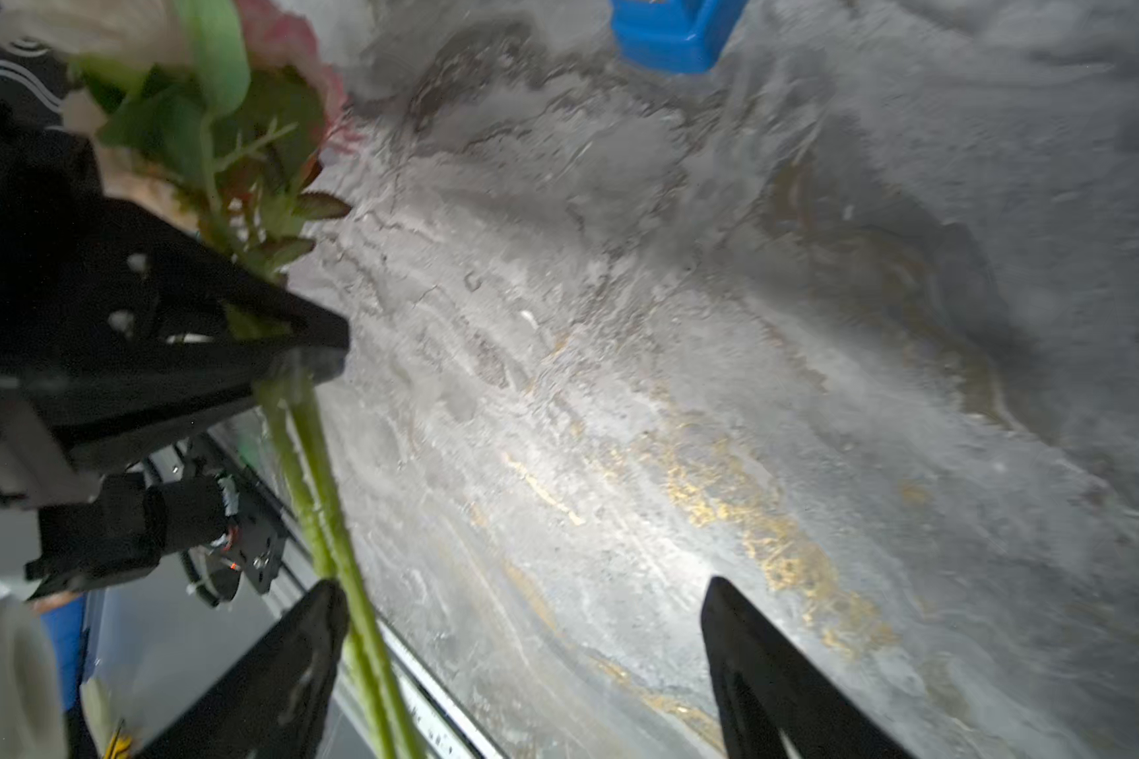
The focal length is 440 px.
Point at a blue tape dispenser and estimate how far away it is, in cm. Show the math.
Location: (678, 9)
Opposite edges: (612, 20), (737, 20)
Span in pixels = 737 - 612 = 125 px
Actual span ≈ 5.8 cm
Depth = focal length × actual span / span in pixels = 440 × 5.8 / 125 = 20.4 cm
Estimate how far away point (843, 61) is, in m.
0.187
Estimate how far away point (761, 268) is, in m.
0.202
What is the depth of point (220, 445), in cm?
48.8
